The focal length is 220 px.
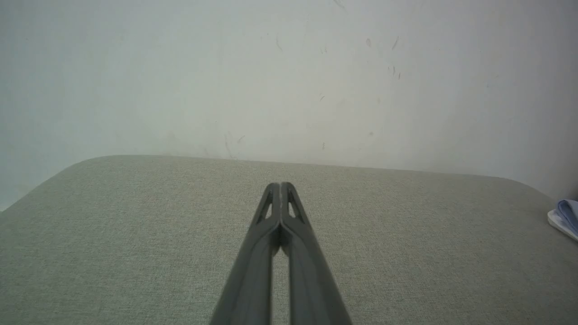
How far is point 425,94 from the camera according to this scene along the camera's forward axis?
0.559 metres

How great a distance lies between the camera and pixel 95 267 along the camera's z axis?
0.722 feet

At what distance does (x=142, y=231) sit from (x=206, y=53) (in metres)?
0.390

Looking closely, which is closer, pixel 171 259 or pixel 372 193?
pixel 171 259

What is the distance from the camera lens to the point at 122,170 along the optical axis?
1.295 ft

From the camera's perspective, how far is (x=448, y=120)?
1.960 feet

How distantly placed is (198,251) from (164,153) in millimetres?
447

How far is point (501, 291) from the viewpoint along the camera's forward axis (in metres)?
0.231

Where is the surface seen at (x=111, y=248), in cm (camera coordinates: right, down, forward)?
(-19.4, 10.1, 24.1)

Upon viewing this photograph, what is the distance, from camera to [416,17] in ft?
1.550

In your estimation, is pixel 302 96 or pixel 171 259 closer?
pixel 171 259

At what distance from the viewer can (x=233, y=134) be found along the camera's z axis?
23.22 inches

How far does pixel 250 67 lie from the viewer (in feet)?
1.670

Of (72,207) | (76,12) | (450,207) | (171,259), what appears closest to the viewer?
(171,259)

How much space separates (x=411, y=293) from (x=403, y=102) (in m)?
0.476

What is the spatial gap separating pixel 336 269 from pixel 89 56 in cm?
65.0

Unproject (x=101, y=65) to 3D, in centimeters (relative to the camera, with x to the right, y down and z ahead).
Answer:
(-42.0, -20.9, 48.8)

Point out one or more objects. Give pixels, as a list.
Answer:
- garment [570,212]
